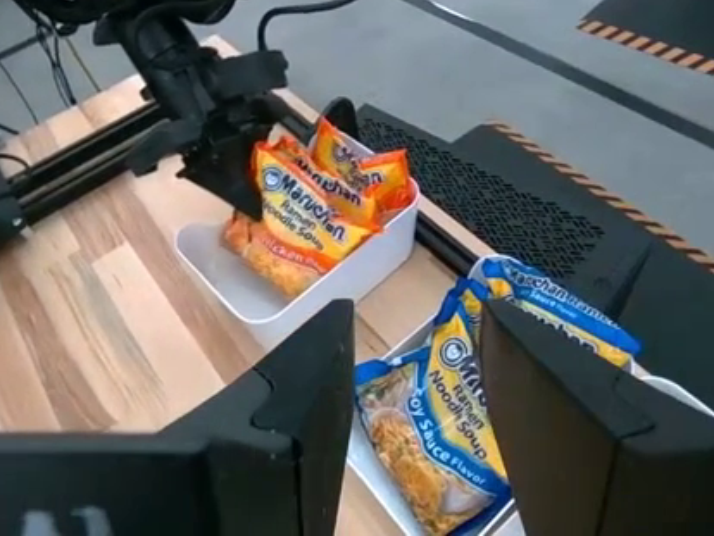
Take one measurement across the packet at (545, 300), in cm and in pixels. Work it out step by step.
Actual size: about 11.8 cm
Edges: (481, 264), (636, 351)
Size in pixels = sqrt((636 - 481)^2 + (351 - 264)^2) = 178 px
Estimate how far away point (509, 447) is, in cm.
8.9
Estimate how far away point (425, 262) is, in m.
0.55
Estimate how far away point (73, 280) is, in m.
0.58
